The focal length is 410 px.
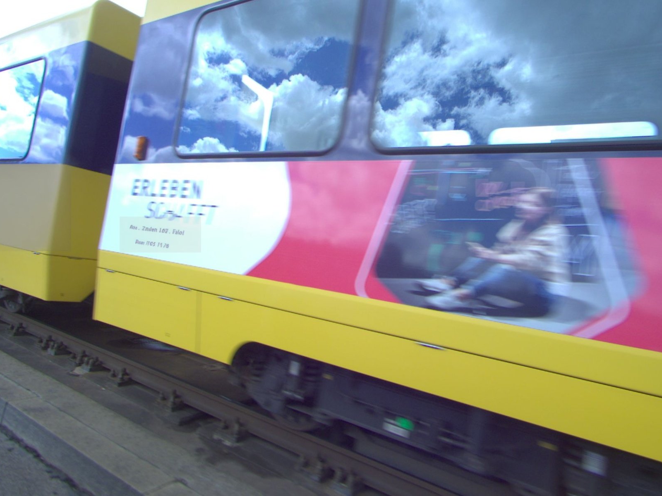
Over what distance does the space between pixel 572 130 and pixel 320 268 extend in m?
1.36

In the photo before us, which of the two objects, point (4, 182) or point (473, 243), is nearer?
point (473, 243)

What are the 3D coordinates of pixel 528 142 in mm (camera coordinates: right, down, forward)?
(879, -449, 1788)

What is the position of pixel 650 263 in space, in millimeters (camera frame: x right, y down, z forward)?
(1211, 57, 1498)

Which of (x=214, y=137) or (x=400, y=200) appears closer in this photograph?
(x=400, y=200)

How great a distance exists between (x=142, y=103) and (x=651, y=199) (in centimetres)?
347

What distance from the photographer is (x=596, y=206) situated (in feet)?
5.44

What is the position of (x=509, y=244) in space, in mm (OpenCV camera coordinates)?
(800, -15, 1795)

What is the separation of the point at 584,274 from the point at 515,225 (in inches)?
13.2

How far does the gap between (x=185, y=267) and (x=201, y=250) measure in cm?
18

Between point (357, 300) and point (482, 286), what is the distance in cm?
63

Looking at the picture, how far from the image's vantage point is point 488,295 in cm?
179

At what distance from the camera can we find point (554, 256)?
172 cm

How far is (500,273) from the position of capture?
1.79 m

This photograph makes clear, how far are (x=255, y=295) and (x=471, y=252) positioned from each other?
1.31 m

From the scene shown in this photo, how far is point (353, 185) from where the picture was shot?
225 cm

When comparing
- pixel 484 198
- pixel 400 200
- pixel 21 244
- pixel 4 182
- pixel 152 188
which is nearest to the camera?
pixel 484 198

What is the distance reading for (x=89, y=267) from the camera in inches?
140

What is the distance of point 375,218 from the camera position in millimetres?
2129

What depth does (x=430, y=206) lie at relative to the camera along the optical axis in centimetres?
199

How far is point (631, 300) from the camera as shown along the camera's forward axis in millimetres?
1540

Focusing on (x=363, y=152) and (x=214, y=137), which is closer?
(x=363, y=152)

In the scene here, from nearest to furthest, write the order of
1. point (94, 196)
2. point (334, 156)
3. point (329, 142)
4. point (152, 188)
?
point (334, 156) → point (329, 142) → point (152, 188) → point (94, 196)
